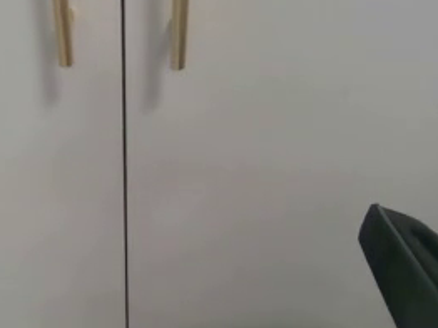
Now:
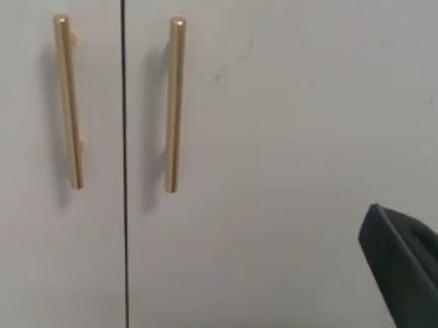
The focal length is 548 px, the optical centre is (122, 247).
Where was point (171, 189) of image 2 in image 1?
[178, 67]
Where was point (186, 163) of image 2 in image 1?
[195, 37]
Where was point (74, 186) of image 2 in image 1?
[63, 65]
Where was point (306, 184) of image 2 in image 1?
[337, 66]
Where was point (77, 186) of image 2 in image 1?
[67, 64]
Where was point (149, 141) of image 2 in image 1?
[152, 7]
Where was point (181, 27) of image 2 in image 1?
out of view
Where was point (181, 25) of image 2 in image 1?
out of view
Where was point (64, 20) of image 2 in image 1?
out of view
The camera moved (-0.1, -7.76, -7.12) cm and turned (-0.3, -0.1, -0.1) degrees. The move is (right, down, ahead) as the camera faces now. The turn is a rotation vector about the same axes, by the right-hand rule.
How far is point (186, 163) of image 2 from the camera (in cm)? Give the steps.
Match in image 1: (195, 37)
Lens distortion: small
Corrected for the turn = (195, 37) rotated by (0.3, 0.1, 0.1) degrees = (196, 34)
Disparity in y = 34 - 163 = -129 px
Pixels from centre = 34 - 247 = -213 px
Depth = (focal length * move down - pixels from centre * move ahead) / disparity = (548 * (-7.76) - (-213) * (-7.12)) / (-129) = (-4252.48 - 1516.56) / (-129) = -5769.04 / (-129) = 44.7 cm
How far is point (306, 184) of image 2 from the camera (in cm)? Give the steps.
Match in image 1: (337, 66)
Lens distortion: small
Corrected for the turn = (337, 66) rotated by (0.3, 0.1, 0.1) degrees = (339, 63)
Disparity in y = 63 - 184 = -121 px
Pixels from centre = 63 - 247 = -184 px
Depth = (focal length * move down - pixels from centre * move ahead) / disparity = (548 * (-7.76) - (-184) * (-7.12)) / (-121) = (-4252.48 - 1310.08) / (-121) = -5562.56 / (-121) = 46.0 cm
